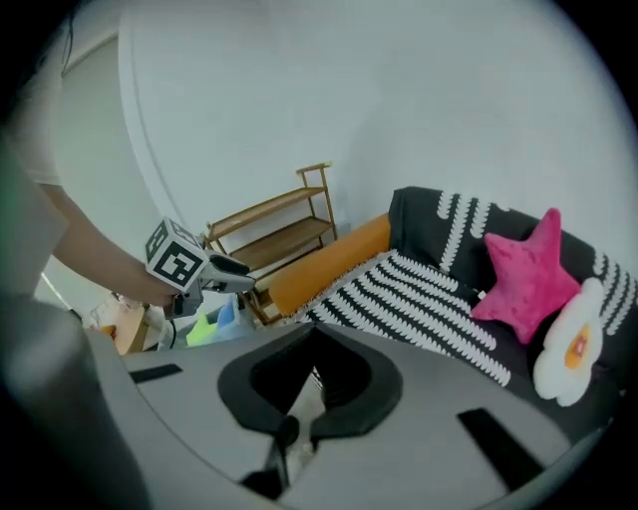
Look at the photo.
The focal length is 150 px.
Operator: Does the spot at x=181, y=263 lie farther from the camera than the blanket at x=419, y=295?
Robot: No.
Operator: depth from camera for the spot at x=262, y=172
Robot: Around 0.883 m.
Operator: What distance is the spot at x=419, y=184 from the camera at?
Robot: Around 0.539 m.
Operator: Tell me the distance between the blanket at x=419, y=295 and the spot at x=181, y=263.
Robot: Around 0.633 m.
